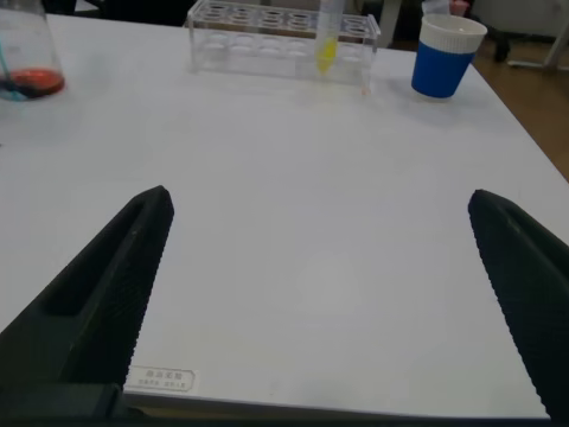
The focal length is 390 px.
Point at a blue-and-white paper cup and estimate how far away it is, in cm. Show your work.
Position in the image: (452, 36)
Edge pixels: (418, 52), (470, 61)
Span in pixels = √((470 − 418)² + (61 − 52)²) = 53 px
Real span ≈ 6.4 cm
Depth = focal length × real span / span in pixels = 390 × 6.4 / 53 = 47.1 cm
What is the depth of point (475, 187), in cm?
37.9
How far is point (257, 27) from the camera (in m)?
0.526
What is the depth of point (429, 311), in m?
0.269
